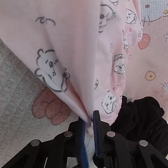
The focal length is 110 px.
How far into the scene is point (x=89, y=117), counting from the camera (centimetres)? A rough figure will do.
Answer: About 10 centimetres
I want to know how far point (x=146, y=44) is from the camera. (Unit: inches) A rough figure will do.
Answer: About 12 inches
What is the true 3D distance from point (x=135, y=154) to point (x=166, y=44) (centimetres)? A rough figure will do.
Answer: About 39 centimetres
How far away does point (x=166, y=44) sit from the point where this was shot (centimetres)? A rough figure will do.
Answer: About 28 centimetres
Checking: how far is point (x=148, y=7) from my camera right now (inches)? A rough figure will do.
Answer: About 8 inches
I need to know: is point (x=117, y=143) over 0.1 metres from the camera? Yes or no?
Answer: No
